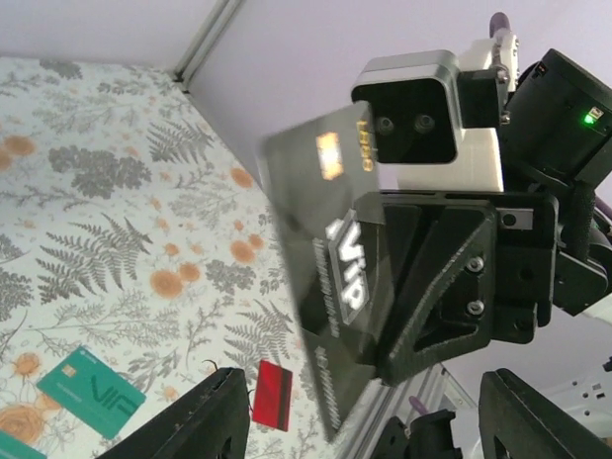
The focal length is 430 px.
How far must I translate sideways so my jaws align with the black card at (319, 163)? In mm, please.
11 left
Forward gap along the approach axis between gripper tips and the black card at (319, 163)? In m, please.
0.029
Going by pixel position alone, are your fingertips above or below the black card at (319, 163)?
below
